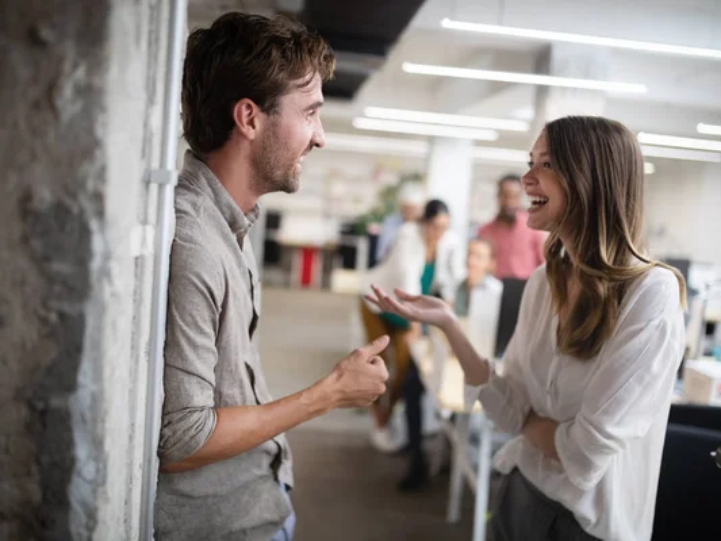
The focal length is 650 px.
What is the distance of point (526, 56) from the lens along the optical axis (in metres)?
4.34

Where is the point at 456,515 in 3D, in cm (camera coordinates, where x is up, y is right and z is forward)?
(-131, 51, 346)

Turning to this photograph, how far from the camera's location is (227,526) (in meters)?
1.20

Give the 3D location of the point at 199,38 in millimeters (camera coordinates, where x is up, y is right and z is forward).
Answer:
(447, -310, 1250)

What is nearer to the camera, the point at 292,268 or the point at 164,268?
the point at 164,268

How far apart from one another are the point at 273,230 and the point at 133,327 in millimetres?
13557

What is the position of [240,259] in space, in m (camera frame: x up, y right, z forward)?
(0.02, -0.23, 1.22)

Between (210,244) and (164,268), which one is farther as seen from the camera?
(210,244)

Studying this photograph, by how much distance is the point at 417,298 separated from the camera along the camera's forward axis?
1722 mm

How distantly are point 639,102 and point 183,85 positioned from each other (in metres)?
4.75

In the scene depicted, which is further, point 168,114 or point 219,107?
point 219,107

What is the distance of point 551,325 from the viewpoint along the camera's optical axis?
153cm

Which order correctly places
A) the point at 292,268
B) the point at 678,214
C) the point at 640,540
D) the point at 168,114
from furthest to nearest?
1. the point at 292,268
2. the point at 678,214
3. the point at 640,540
4. the point at 168,114

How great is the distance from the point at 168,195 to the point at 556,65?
11.0ft

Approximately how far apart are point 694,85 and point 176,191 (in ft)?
12.3

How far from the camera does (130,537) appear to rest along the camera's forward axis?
916 millimetres

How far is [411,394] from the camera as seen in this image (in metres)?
4.13

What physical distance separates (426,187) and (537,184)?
9.15 metres

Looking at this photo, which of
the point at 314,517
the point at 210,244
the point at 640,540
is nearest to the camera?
the point at 210,244

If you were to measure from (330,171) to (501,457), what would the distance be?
1420 cm

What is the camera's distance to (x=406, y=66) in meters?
3.53

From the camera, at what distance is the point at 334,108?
10.1 metres

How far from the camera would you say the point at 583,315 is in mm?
1409
